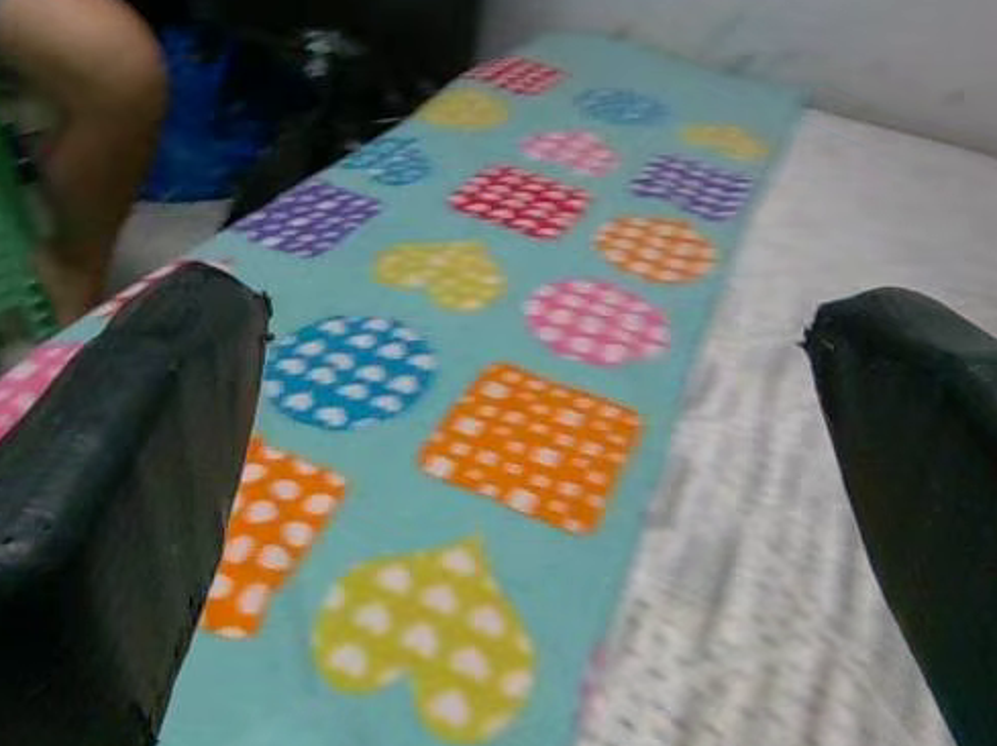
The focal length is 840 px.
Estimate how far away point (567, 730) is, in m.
0.437
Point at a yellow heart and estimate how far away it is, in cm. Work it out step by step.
Pixel: (427, 614)
Edges: (344, 692), (512, 608)
Span in pixels = sqrt((512 - 344)^2 + (692 - 608)^2) = 188 px
True span ≈ 10.7 cm
Distance = focal length * true span / span in pixels = 840 * 10.7 / 188 = 47.8 cm
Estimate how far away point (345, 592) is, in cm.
48.9
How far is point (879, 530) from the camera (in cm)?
9.0
